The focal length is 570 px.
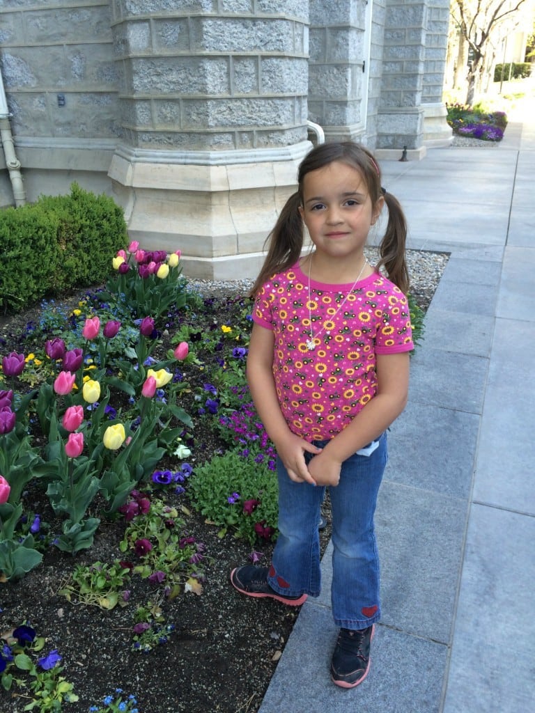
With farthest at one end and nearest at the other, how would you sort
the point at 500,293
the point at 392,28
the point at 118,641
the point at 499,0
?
1. the point at 499,0
2. the point at 392,28
3. the point at 500,293
4. the point at 118,641

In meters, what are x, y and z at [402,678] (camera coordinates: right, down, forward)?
(0.45, 1.08, 1.92)

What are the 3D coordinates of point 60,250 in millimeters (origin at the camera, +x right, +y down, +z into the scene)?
(-1740, -892, 4816)

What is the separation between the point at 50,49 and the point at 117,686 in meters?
6.87

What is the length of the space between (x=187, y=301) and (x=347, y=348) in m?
3.31

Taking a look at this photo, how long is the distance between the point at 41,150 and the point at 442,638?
23.1 ft

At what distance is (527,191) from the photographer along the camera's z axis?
9617mm

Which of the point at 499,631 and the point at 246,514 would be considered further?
the point at 246,514

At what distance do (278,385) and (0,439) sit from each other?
1.24 m

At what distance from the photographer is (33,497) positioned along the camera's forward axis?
254 centimetres

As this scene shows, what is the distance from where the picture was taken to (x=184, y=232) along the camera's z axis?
18.6ft

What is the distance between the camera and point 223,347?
13.2ft

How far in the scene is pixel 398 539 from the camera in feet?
8.25

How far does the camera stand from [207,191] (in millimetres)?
5473

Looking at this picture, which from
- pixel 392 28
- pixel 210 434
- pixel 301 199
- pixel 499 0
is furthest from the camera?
pixel 499 0

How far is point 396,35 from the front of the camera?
1270 centimetres

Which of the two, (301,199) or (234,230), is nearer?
(301,199)

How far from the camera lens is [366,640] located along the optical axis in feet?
6.44

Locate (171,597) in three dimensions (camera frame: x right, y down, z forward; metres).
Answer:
(-0.36, 0.91, 2.17)

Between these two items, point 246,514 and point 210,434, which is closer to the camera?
point 246,514

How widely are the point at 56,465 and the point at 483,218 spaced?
7.30 metres

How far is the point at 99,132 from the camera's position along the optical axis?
266 inches

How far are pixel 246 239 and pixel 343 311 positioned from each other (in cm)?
429
